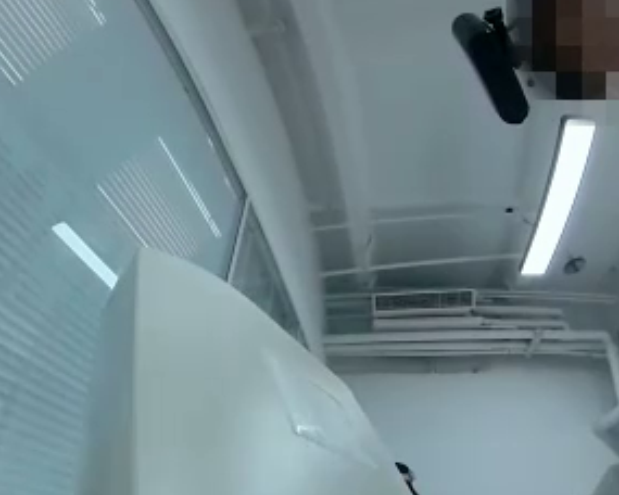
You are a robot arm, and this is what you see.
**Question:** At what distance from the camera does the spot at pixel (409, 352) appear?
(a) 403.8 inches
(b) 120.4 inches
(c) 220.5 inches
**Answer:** (b) 120.4 inches

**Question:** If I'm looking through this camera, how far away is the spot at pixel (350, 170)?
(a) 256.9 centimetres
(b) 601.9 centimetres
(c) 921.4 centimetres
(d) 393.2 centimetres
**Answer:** (a) 256.9 centimetres

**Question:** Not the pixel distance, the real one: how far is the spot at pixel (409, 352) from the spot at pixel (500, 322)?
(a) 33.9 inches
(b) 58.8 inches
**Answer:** (a) 33.9 inches

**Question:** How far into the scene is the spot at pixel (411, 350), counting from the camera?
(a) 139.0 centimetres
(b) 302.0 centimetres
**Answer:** (b) 302.0 centimetres

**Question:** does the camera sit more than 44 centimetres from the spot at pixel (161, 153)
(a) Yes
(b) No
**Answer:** (a) Yes

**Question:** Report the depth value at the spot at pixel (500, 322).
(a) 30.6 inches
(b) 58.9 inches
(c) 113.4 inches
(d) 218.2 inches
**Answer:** (c) 113.4 inches

